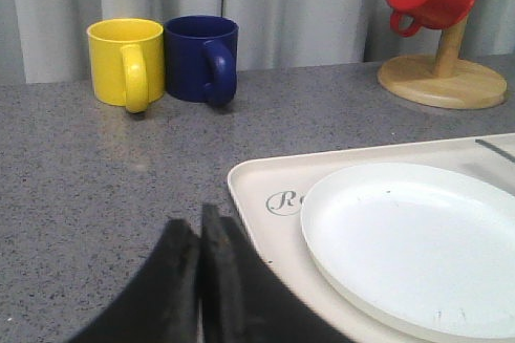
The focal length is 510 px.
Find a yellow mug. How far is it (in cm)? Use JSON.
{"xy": [126, 45], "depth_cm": 56.2}
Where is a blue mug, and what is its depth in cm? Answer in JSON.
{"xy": [200, 42], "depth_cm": 57.0}
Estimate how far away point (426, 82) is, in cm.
63.2
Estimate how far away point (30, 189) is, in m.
0.46
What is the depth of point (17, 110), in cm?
59.3
